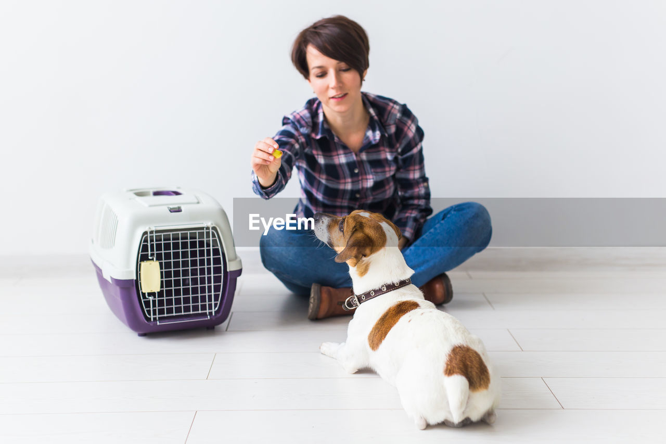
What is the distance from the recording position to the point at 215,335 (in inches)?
71.3

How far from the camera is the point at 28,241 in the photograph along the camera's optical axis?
2410 millimetres

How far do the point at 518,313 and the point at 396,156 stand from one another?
665 mm

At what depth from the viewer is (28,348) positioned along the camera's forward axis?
171 cm

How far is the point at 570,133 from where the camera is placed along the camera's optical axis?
7.95 feet

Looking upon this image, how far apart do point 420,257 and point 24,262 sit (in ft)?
5.23

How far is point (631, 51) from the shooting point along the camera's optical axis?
2381mm

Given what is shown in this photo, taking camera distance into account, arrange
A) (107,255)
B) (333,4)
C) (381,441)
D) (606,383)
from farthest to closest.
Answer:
(333,4)
(107,255)
(606,383)
(381,441)

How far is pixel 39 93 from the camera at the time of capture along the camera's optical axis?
7.53 feet

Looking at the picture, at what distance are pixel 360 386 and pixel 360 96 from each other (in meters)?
0.97

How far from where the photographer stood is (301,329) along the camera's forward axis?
1878 mm

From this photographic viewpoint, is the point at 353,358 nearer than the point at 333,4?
Yes

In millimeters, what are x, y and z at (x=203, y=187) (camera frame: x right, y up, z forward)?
(-519, 137, 2400)

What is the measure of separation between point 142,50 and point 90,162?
1.58 ft

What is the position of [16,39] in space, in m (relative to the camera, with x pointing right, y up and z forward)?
(-1.18, 0.68, 2.25)

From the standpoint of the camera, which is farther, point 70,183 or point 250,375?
point 70,183

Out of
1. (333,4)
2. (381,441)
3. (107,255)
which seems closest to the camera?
(381,441)

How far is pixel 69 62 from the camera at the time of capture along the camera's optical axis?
89.7 inches

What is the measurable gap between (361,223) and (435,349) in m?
0.37

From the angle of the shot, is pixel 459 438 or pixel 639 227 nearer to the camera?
pixel 459 438

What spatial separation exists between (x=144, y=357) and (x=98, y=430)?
0.39m

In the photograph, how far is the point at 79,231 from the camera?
2.42m

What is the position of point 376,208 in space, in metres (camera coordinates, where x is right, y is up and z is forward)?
(0.15, 0.05, 2.12)
